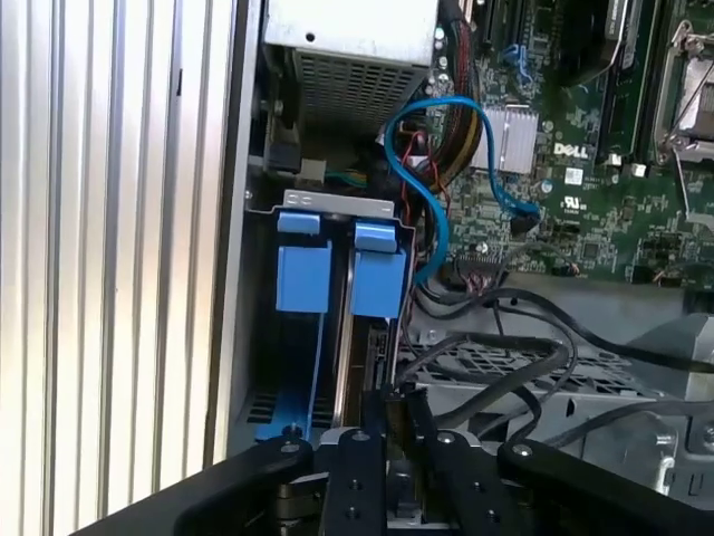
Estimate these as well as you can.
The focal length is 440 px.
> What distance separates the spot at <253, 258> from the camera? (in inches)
7.5 inches or so.
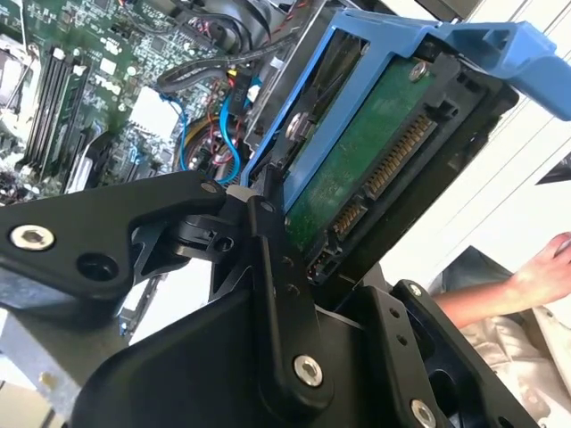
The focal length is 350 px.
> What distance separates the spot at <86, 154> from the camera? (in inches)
13.4 inches or so.
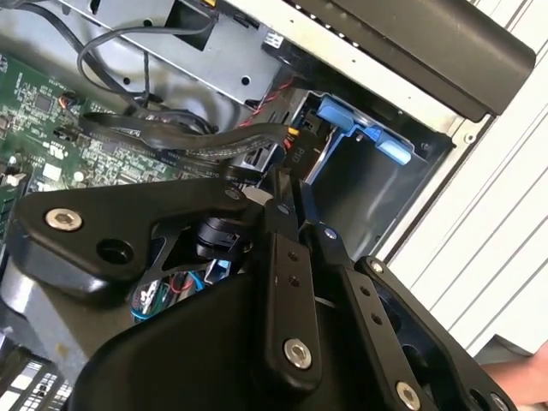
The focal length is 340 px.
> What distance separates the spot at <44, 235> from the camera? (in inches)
2.6 inches or so.
